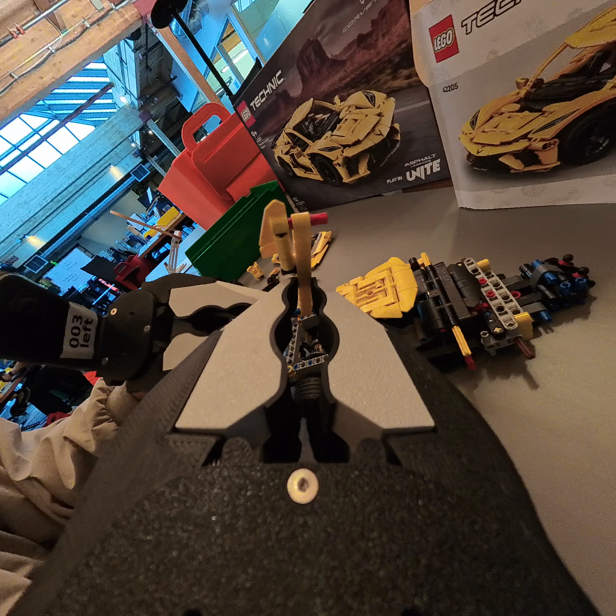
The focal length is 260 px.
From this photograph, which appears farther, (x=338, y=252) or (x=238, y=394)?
(x=338, y=252)

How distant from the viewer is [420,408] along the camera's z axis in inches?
2.68

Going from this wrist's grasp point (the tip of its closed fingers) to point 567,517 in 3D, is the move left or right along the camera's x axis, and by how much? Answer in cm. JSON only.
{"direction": "right", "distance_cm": 13.0}

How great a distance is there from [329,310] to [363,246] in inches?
12.58

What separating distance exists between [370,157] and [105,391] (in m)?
0.50

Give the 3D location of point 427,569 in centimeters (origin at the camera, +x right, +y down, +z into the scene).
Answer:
(1.9, 4.0, 4.0)

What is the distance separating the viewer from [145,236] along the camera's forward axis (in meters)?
3.67

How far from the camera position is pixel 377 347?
0.09m

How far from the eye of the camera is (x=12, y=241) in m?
4.75

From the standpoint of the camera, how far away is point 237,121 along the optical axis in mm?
751

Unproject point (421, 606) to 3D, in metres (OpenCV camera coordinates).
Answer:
(0.016, 0.043, 0.037)

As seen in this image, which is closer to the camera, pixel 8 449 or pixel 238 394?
pixel 238 394

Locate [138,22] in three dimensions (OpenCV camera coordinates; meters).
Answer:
(-2.554, -4.295, 3.885)

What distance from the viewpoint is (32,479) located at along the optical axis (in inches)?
11.31

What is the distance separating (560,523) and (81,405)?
0.45 meters

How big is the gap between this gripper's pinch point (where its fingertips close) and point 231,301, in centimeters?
6.5

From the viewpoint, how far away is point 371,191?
0.48m

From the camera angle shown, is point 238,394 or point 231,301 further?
point 231,301

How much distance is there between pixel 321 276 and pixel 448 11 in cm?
29.6

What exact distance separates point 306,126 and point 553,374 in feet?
1.62

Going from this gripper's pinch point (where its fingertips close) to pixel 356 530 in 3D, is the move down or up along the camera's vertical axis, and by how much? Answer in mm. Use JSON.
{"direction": "down", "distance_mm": 53}

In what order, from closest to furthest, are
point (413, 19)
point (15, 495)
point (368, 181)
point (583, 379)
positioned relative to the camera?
point (583, 379), point (413, 19), point (15, 495), point (368, 181)

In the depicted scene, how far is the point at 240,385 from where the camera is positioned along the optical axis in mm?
75

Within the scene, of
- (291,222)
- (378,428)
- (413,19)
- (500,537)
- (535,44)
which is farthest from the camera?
(413,19)

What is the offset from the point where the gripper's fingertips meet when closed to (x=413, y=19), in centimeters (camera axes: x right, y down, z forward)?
(9.1, -23.2, 6.9)

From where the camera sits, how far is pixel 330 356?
8.9 cm

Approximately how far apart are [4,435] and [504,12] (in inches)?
24.12
